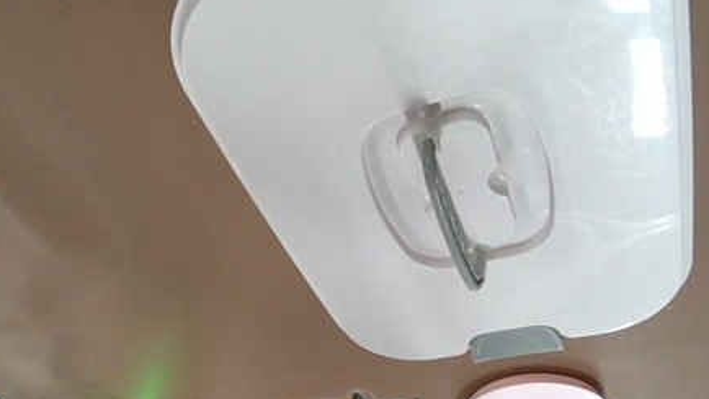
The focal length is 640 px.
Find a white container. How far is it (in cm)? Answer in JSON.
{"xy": [521, 43], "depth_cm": 28.8}
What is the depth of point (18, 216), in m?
0.63
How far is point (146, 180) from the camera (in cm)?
58.3
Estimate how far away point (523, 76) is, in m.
0.30
